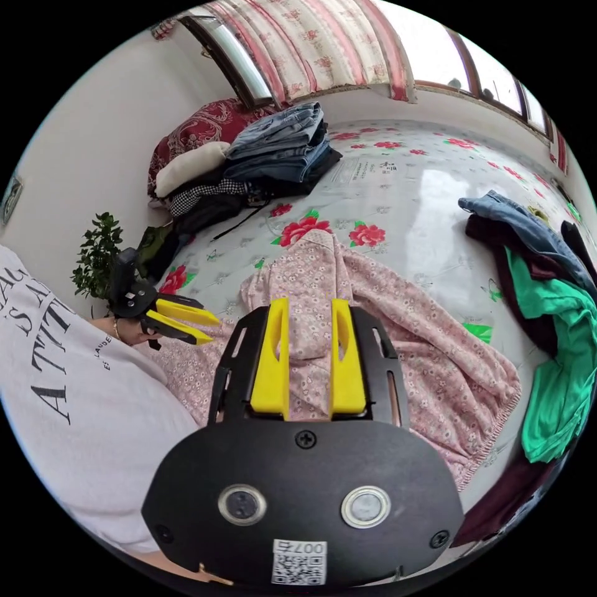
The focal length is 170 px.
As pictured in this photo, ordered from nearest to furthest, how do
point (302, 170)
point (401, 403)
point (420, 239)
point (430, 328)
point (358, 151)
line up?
point (401, 403) < point (430, 328) < point (420, 239) < point (302, 170) < point (358, 151)

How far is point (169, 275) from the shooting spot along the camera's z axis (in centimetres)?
67.4

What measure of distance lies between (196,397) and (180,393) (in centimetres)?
5.7

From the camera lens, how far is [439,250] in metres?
0.304

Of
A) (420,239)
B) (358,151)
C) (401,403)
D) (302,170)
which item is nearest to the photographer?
(401,403)

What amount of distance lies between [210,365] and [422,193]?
0.766 m

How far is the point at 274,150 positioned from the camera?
46.0cm

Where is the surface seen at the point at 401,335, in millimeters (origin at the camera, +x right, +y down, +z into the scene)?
(165, 51, 256)

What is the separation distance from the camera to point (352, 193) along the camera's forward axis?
494 mm

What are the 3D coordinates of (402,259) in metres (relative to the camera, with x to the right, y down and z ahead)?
(0.217, -0.094, 0.329)

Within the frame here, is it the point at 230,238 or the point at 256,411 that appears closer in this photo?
the point at 256,411

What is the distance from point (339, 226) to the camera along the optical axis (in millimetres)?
437

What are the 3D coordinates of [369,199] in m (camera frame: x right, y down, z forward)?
(0.209, -0.316, 0.454)

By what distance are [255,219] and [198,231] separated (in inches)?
14.92

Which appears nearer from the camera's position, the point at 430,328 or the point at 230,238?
the point at 430,328

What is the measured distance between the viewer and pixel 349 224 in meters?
0.428

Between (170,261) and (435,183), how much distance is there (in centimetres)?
117.7

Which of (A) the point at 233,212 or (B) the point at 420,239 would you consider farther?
(A) the point at 233,212

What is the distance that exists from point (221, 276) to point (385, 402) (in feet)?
1.801

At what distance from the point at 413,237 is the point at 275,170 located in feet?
1.651

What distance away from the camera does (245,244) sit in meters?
0.545

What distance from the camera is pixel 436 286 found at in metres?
0.276

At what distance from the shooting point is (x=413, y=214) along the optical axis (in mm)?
374
